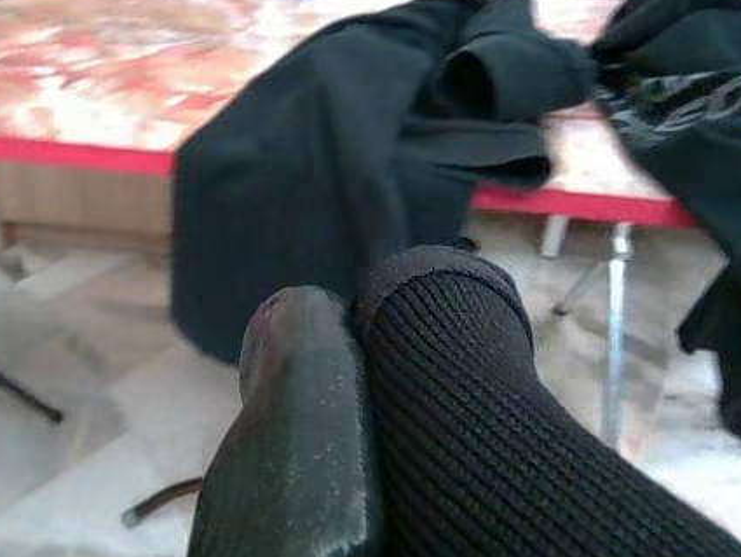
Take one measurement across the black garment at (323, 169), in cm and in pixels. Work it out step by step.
Physical size ≈ 29.2 cm
Edges: (175, 250), (558, 42)
Size in pixels = √((558 - 175)² + (250 - 42)²) = 436 px
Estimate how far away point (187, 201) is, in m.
0.44
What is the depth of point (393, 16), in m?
0.53
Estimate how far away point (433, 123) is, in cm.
44.2
